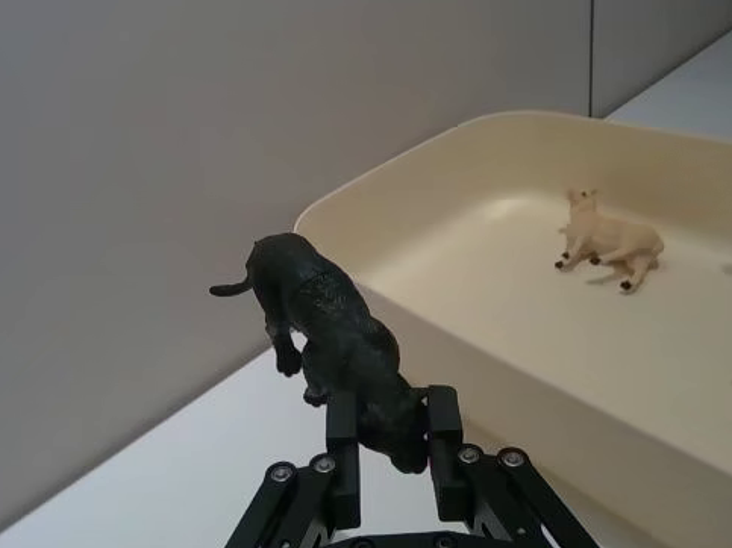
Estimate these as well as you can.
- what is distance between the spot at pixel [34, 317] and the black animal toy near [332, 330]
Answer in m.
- 0.205 metres.
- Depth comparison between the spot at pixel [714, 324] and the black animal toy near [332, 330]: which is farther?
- The spot at pixel [714, 324].
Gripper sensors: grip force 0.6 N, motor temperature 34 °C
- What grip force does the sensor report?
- The sensor reports a grip force of 0.6 N.
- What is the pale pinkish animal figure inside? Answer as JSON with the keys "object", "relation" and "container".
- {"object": "pale pinkish animal figure", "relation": "in", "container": "cream-coloured tray"}
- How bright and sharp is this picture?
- The picture is rather dim and a little soft, but the main objects are clear enough to make out.
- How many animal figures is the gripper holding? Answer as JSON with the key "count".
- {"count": 1}
